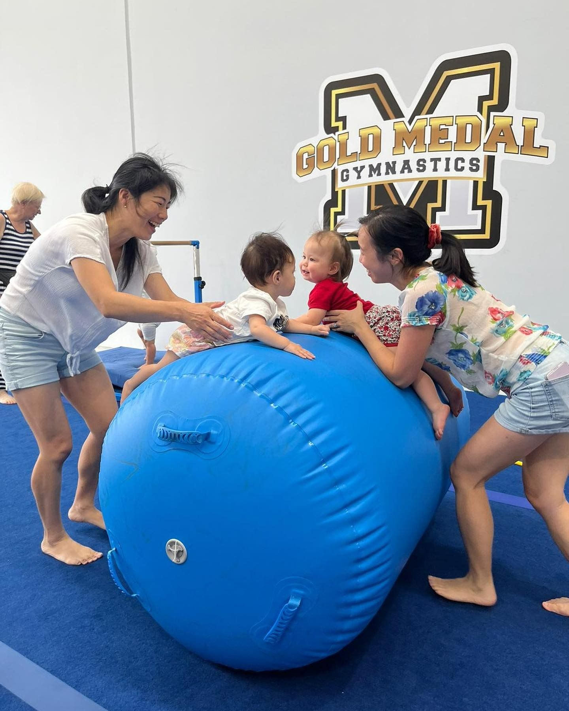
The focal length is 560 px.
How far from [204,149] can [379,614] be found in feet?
13.8

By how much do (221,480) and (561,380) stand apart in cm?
99

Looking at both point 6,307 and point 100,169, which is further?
point 100,169

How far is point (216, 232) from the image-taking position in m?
4.98

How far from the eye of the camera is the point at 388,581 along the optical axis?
133 centimetres

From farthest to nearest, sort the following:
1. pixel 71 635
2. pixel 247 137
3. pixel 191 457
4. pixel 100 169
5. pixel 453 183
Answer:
pixel 100 169 > pixel 247 137 > pixel 453 183 > pixel 71 635 > pixel 191 457

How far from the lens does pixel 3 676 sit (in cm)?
151

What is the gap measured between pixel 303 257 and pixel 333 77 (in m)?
2.81

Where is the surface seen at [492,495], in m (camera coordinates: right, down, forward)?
(0.94, 0.63, 2.54)

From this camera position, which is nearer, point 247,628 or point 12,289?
point 247,628

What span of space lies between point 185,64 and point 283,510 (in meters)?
4.64

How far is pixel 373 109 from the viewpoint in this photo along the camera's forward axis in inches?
161

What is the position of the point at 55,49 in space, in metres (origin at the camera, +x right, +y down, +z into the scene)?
(-2.25, -3.00, 5.49)

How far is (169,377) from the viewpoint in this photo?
1.44 m

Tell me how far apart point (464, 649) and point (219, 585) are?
78 cm

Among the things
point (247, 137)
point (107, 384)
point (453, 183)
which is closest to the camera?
point (107, 384)

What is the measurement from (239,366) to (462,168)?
3118 millimetres

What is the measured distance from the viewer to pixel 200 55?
470 centimetres

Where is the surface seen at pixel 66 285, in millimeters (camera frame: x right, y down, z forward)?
(-706, -227, 1815)

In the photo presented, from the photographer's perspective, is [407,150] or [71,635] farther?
[407,150]

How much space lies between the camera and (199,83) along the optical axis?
477cm

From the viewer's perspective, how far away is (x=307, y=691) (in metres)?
1.45

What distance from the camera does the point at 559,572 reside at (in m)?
1.94
